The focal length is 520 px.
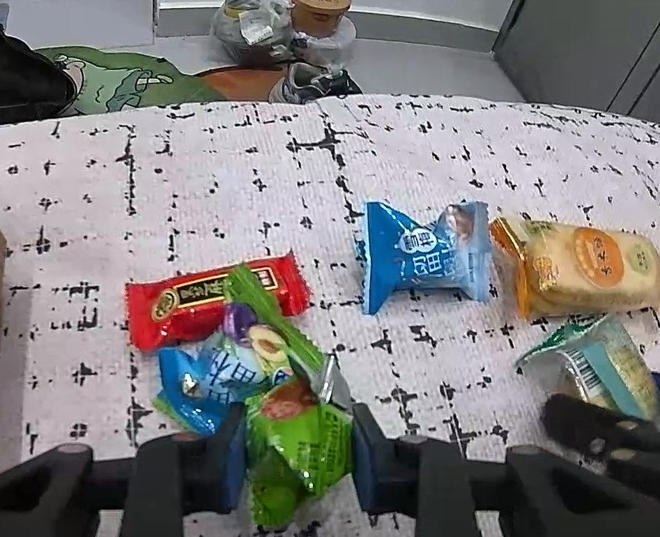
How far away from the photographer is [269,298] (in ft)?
0.593

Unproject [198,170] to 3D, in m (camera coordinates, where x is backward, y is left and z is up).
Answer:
(-0.234, 0.061, 0.046)

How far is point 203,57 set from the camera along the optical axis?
1.081m

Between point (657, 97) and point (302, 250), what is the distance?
1014 millimetres

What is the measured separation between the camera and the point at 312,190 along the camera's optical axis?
9.57 inches

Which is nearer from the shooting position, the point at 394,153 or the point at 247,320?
the point at 247,320

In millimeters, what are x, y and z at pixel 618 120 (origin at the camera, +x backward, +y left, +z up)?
(-344, -224, 115)

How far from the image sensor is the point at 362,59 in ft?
3.942

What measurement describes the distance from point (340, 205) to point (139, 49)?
1.059 metres

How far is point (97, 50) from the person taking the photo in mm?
1043

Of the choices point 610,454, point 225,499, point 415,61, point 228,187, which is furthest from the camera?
point 415,61

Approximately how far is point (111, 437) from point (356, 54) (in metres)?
1.208

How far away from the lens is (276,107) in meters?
0.270

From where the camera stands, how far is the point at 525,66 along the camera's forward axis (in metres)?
1.268

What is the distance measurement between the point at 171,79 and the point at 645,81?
100.7 centimetres

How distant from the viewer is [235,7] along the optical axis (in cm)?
97.2

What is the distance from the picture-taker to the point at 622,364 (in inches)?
7.65

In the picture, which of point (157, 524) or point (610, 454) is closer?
point (157, 524)

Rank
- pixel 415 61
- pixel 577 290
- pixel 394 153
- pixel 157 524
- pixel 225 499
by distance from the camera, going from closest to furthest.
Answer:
pixel 157 524 → pixel 225 499 → pixel 577 290 → pixel 394 153 → pixel 415 61

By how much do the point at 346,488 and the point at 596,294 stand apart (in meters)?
0.137

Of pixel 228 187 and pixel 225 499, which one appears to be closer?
pixel 225 499

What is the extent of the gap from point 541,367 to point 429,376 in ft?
0.169

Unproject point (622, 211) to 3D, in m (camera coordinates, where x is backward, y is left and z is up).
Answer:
(-0.264, -0.170, 0.034)
